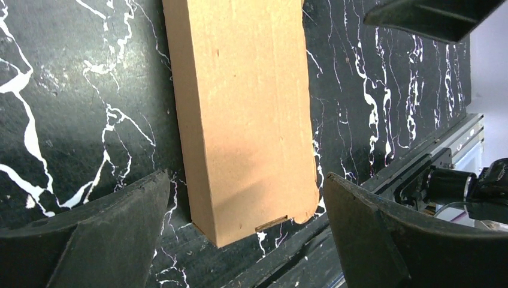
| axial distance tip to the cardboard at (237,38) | 7.5 cm |
